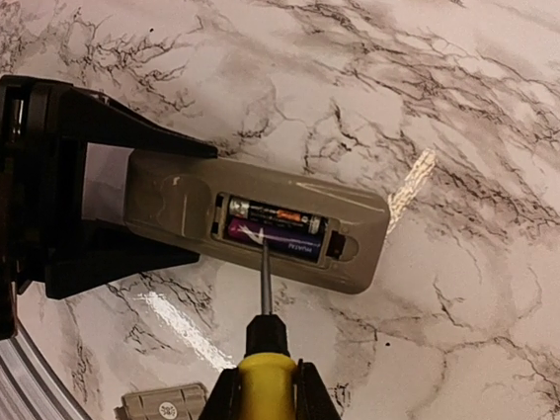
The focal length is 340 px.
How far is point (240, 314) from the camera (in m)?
0.17
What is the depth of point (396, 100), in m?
0.18
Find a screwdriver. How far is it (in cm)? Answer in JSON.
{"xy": [267, 368], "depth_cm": 8.7}
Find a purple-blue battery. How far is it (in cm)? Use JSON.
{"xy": [301, 245], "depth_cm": 14.9}
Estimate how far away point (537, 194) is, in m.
0.15
